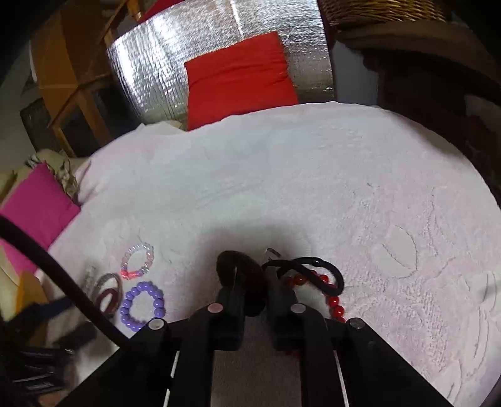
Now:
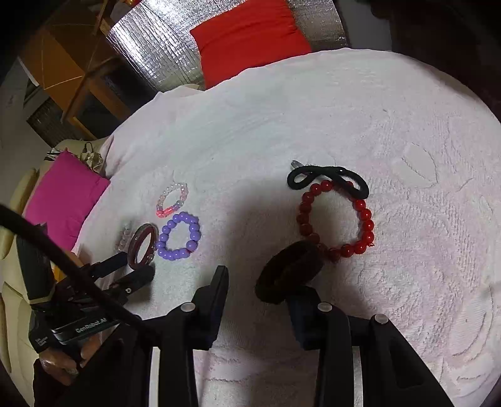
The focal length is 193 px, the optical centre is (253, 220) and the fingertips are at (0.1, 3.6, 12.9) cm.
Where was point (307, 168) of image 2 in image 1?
[281, 261]
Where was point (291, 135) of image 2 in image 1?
[269, 212]
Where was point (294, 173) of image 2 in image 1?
[267, 265]
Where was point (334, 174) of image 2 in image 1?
[310, 267]
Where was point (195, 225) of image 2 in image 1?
[160, 301]
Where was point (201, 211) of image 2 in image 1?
[166, 285]
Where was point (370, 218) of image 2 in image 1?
[342, 316]
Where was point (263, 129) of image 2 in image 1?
[239, 198]
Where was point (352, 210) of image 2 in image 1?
[324, 305]
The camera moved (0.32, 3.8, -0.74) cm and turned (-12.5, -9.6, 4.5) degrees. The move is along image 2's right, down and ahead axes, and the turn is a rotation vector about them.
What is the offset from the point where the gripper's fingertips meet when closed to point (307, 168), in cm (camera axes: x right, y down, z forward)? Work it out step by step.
In image 1: (281, 261)
Lens distortion: too large to triangulate
Depth by eye ≈ 15.0 cm
Right of the camera ≈ 4.5 cm
Down from the camera ≈ -4.3 cm
From the fingertips = (right, down, depth) − fingertips = (4.5, -4.3, 15.0) − (0.1, 3.6, 12.9) = (4.4, -7.9, 2.1) cm
Would closing now pinch that exact spot? no
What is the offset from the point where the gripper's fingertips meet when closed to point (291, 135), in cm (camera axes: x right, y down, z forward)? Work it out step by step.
In image 1: (269, 212)
Lens distortion: too large to triangulate
Depth by eye ≈ 19.0 cm
Right of the camera ≈ 4.1 cm
Down from the camera ≈ -9.1 cm
From the fingertips = (right, down, depth) − fingertips = (4.1, -9.1, 19.0) − (0.1, 3.6, 12.9) = (4.0, -12.7, 6.1) cm
Would closing now pinch that exact spot? no
